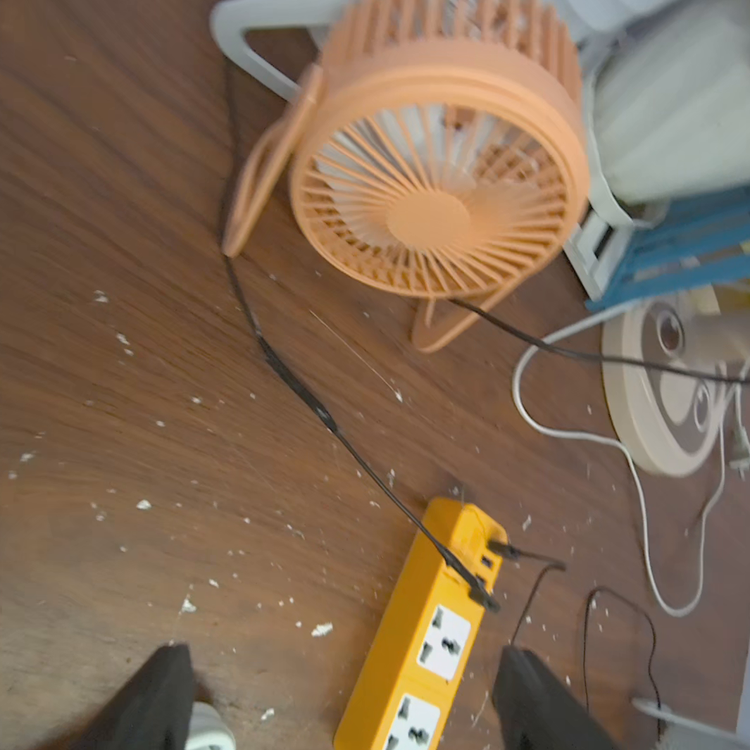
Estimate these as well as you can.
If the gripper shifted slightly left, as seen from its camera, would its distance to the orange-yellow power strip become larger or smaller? larger
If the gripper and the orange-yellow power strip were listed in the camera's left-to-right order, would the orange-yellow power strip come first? no
